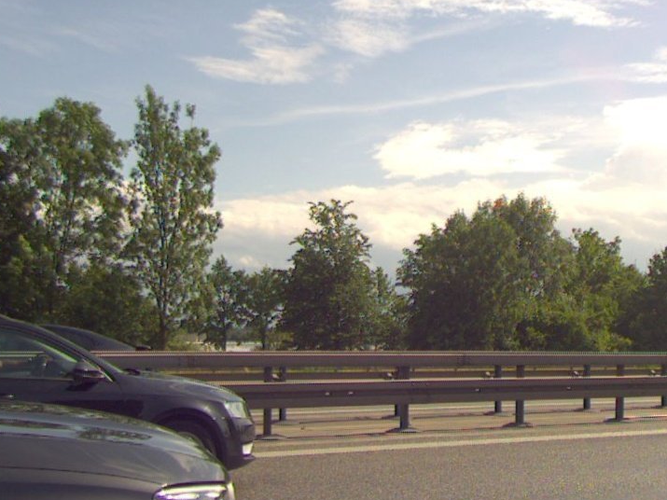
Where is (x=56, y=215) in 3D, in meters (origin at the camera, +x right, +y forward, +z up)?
(-10.49, 35.79, 1.24)

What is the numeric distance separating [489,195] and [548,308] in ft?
28.1

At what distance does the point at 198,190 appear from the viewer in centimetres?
3957

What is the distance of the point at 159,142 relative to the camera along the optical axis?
37644 millimetres

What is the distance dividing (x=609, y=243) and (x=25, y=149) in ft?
137

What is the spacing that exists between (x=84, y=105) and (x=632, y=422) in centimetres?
3039

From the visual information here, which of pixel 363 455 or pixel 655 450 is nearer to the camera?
pixel 363 455

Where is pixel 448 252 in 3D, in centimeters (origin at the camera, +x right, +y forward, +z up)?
(584, 4610, -14)

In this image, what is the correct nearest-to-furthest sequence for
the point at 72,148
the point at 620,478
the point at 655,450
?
the point at 620,478 < the point at 655,450 < the point at 72,148

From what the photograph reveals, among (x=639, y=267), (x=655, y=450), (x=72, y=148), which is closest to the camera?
(x=655, y=450)

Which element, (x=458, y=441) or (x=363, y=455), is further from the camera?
(x=458, y=441)

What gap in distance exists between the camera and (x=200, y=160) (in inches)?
1490

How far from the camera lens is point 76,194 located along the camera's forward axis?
37059mm

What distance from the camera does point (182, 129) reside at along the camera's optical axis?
3823 cm

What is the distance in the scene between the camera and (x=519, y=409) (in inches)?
589

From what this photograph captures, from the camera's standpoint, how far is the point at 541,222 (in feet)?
165

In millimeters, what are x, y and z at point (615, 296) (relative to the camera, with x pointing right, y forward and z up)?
(16944, 54193, -2691)

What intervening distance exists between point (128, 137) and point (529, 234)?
22.3 m

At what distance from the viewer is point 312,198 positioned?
5241 cm

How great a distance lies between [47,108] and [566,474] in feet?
105

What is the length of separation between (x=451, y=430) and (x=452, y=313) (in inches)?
1265

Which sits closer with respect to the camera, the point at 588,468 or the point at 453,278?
the point at 588,468

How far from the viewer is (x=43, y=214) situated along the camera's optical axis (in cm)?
3728
